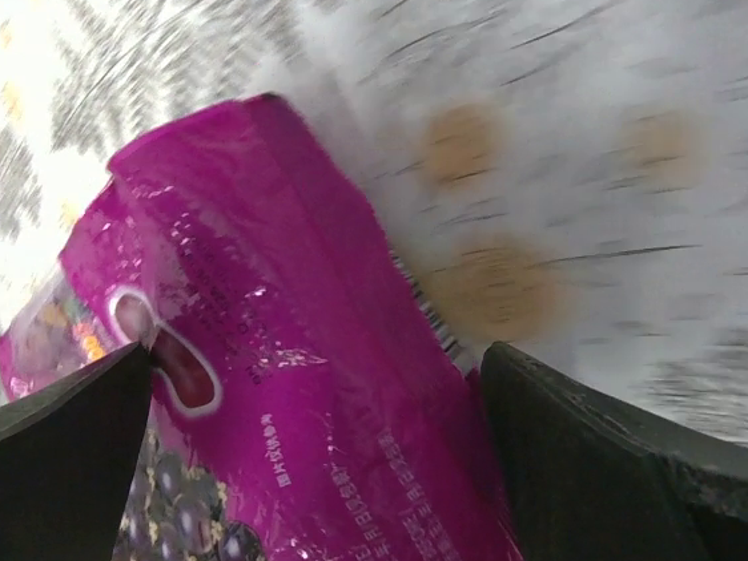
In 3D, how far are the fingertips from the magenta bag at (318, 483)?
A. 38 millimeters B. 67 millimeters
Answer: A
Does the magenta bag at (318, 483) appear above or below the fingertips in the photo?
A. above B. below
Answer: B
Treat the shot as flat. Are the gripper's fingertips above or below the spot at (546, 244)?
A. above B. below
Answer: B
